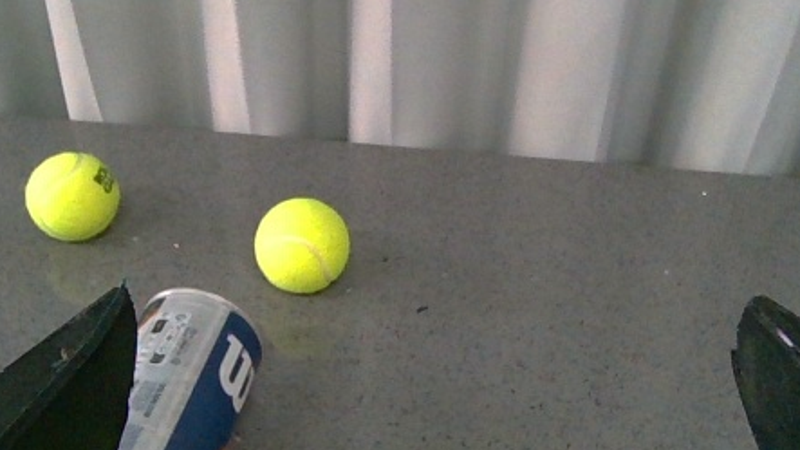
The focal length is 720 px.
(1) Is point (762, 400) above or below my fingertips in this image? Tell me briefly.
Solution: Point (762, 400) appears below the fingertips in the image.
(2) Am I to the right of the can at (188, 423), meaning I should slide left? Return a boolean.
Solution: True
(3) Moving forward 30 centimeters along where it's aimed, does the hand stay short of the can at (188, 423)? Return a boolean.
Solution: False
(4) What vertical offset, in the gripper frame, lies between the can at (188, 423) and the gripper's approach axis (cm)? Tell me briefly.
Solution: 22.1 centimeters down.
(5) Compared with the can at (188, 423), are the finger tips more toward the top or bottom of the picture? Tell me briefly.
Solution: The finger tips are closer to the top edge than the can at (188, 423).
